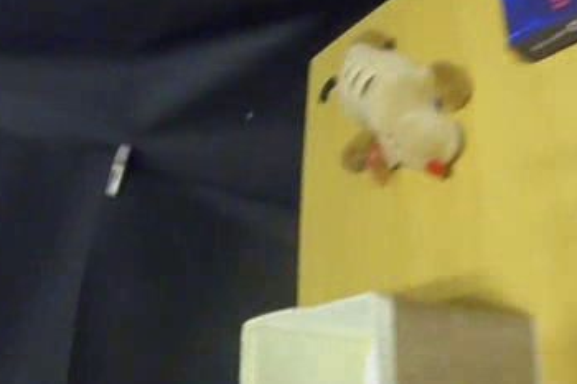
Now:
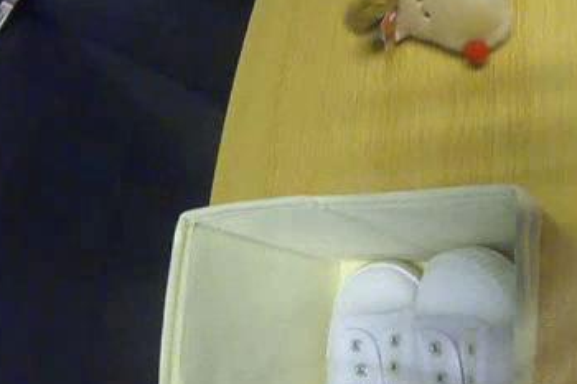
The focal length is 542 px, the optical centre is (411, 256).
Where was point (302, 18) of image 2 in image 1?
[338, 153]
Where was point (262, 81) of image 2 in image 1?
[321, 208]
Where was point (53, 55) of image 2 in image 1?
[168, 199]
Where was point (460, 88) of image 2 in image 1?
[438, 197]
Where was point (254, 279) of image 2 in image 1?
[303, 361]
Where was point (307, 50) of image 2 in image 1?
[344, 179]
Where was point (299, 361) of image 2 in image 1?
out of view
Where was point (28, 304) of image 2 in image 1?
out of view
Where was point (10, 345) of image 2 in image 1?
out of view
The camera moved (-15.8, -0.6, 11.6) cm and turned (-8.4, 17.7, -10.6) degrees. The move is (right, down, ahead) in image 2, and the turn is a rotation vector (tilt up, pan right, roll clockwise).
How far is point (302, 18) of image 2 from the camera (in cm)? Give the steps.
Same point in image 1: (338, 153)
Lens distortion: too large to triangulate
Depth ~ 53.6 cm
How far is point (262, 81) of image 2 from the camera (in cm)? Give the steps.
Same point in image 1: (321, 208)
Lens distortion: too large to triangulate
Depth ~ 54.1 cm
